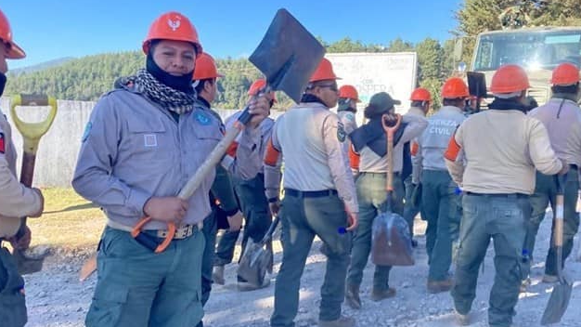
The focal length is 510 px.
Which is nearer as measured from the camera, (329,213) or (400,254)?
(329,213)

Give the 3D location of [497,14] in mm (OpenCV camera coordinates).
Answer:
(9269, -6691, 23338)

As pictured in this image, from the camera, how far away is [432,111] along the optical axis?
19851mm

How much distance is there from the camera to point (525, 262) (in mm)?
4616

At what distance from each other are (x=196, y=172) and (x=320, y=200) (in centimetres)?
146

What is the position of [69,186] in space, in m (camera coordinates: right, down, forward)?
(-4.71, 0.48, 10.75)

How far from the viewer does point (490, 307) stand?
384 centimetres

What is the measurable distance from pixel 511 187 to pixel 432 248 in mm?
1646

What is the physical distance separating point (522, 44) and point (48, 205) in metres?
9.31

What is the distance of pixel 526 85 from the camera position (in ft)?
12.5

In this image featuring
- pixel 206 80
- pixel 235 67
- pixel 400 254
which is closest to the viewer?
pixel 206 80

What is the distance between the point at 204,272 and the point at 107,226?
1330mm

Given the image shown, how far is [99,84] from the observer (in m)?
61.2

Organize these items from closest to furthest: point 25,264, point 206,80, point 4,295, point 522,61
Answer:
point 4,295 < point 25,264 < point 206,80 < point 522,61

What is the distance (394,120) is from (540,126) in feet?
4.02

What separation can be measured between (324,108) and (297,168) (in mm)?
472

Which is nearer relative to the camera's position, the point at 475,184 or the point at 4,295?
the point at 4,295

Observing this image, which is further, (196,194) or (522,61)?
(522,61)

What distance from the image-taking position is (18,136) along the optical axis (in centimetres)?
978

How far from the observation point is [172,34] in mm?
2356

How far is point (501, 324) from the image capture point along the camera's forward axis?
3760 millimetres

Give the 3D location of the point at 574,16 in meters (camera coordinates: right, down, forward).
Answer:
(12.29, -6.38, 22.62)

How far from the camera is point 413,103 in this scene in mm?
5995
